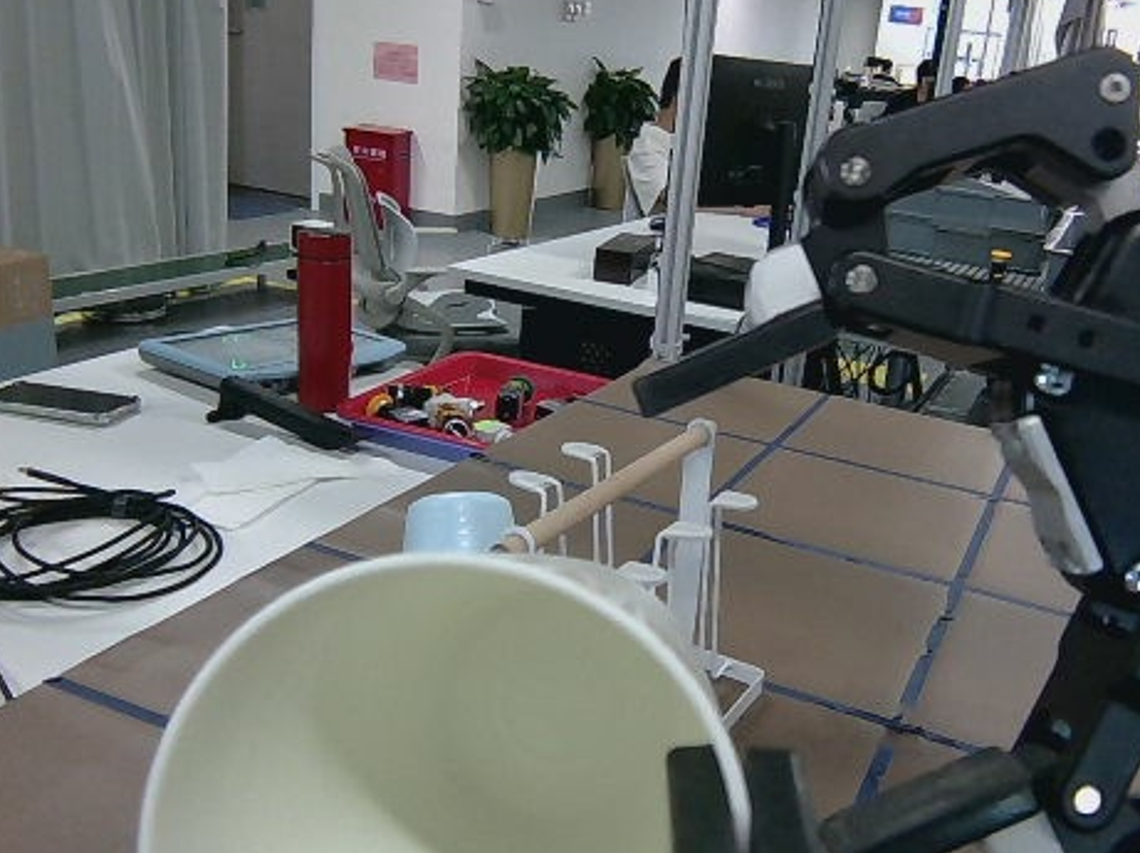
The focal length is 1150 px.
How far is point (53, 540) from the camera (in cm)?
102.2
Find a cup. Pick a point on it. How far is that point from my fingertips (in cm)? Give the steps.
Where the fingertips would meet: at (750, 818), depth ≈ 16.0 cm
Cup: at (466, 520), depth ≈ 61.2 cm
Forward = object depth - fingertip depth = 61.2 - 16.0 = 45.2 cm
Right of the fingertips ≈ -11.7 cm
Down from the fingertips ≈ 0.3 cm
Total distance = sqrt(forward^2 + right^2 + down^2) = sqrt(45.2^2 + (-11.7)^2 + 0.3^2) = 46.7 cm
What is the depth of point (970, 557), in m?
1.023
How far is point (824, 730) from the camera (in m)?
0.740
